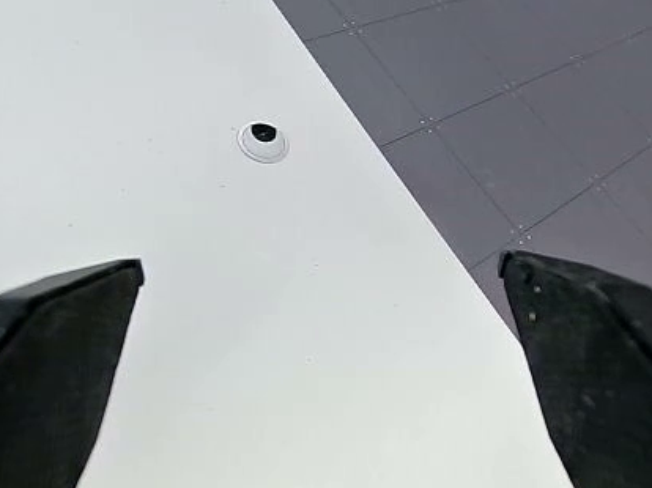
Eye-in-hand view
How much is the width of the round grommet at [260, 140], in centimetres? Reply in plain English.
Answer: Measured across, the round grommet at [260, 140] comes to 5.3 centimetres.
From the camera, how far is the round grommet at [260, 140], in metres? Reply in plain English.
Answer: From the viewpoint of this photo, the round grommet at [260, 140] is 0.523 metres away.
